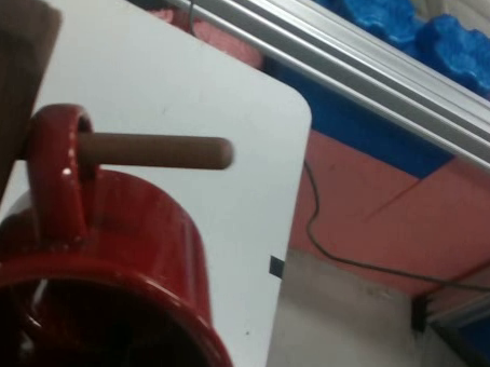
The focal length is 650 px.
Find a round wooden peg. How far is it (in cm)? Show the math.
Location: (164, 151)
Endpoints: (77, 148), (234, 154)
Span in the image = √((234 - 77)² + (154 - 148)²) = 157 px
True span ≈ 4.6 cm
Depth = focal length · true span / span in the image = 650 · 4.6 / 157 = 19.0 cm
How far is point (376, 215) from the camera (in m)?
1.167
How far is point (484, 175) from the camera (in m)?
1.033
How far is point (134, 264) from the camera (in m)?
0.186
